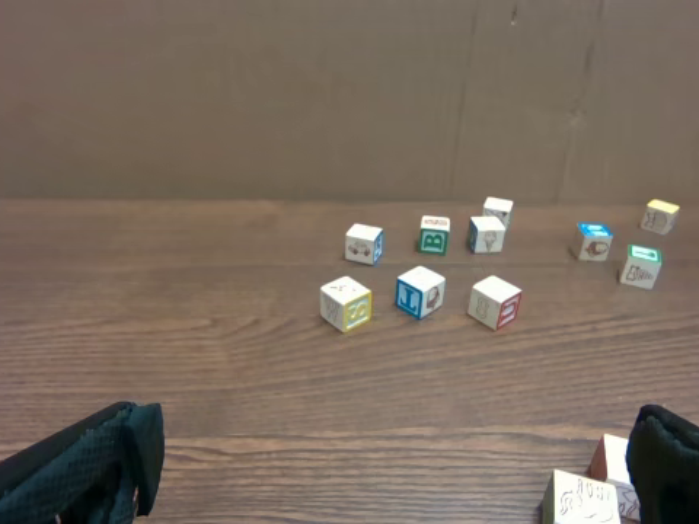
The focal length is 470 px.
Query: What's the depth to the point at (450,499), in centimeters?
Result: 25.8
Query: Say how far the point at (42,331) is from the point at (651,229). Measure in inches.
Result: 25.2
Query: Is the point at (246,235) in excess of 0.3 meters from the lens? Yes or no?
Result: Yes
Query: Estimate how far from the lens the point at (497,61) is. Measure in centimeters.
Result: 54.5
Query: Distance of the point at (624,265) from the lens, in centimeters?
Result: 44.9
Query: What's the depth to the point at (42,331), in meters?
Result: 0.385
